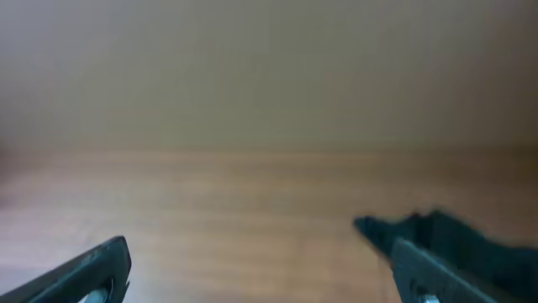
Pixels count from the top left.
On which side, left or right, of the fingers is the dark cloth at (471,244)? right
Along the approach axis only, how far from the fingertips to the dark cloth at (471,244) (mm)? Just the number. 156
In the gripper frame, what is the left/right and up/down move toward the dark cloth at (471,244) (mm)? right: 223, then down: 145
